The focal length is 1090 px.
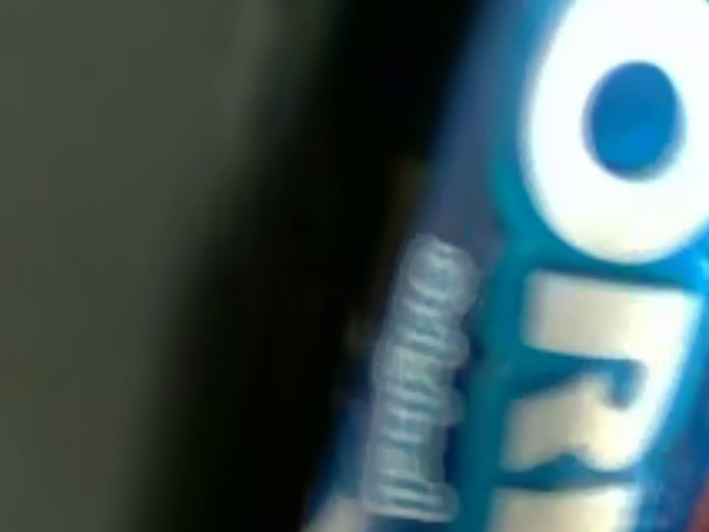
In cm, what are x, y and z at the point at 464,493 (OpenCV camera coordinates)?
(1.2, 2.5, 12.7)

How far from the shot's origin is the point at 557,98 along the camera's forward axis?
0.381 feet

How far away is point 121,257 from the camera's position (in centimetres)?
16.1

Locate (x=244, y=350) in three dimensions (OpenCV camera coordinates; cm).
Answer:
(-1.7, 1.3, 16.6)

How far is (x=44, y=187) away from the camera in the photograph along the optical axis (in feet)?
0.578

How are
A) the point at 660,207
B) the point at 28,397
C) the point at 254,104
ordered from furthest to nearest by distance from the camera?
the point at 28,397
the point at 254,104
the point at 660,207

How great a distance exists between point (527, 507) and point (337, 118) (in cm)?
7.7

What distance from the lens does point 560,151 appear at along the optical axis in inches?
4.58

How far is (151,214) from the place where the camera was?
157 mm

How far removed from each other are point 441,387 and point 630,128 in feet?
0.116

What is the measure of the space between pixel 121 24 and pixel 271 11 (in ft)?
0.095

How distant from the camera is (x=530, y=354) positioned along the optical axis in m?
0.120

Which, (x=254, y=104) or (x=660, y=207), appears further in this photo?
(x=254, y=104)

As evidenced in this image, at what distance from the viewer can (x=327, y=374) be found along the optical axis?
0.201m

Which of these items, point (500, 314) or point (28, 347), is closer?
point (500, 314)

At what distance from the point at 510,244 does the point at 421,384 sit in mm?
20

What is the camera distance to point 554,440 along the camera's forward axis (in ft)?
0.399

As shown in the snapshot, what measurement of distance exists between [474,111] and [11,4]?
0.106 m

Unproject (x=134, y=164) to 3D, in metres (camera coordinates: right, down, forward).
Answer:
(-0.033, -0.015, 0.161)

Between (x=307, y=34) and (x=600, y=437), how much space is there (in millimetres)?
76

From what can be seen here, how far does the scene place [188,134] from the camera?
15.3 centimetres

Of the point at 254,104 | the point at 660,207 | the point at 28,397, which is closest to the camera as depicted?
the point at 660,207
